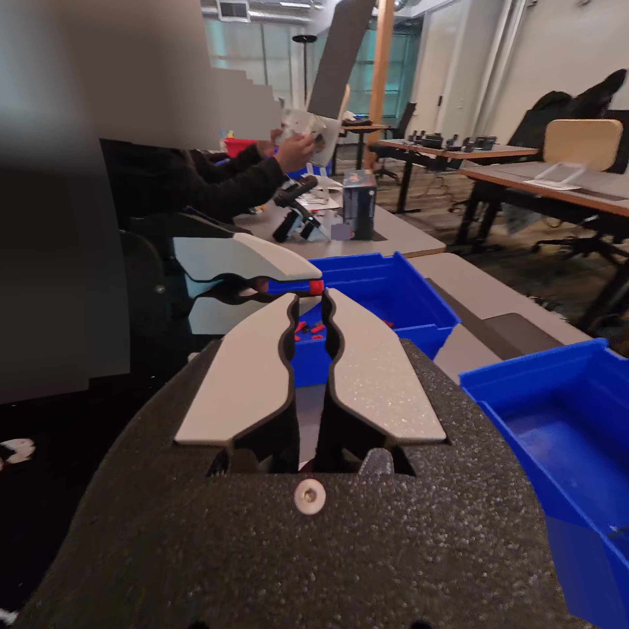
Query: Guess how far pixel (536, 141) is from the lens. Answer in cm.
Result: Pixel (536, 141) sits about 275.1 cm away.
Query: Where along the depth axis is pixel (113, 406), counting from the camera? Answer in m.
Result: Somewhere near 0.287 m.
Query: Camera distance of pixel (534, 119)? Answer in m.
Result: About 2.795 m.
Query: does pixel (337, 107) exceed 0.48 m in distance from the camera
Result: Yes
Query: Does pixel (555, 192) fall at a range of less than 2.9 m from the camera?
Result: Yes
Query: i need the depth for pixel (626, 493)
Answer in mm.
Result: The depth is 278 mm.
